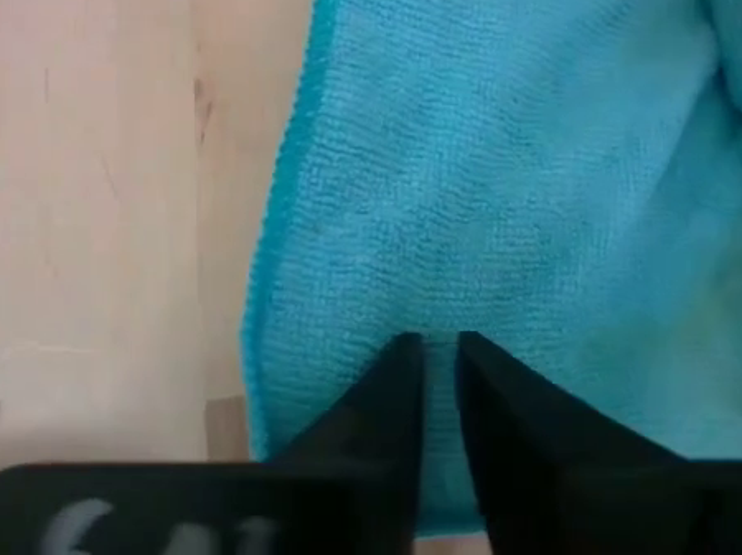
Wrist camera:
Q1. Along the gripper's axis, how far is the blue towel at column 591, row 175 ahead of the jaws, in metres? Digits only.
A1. 0.030

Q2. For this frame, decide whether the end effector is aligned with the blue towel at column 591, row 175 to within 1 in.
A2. no

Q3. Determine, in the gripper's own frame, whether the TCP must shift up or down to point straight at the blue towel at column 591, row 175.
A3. up

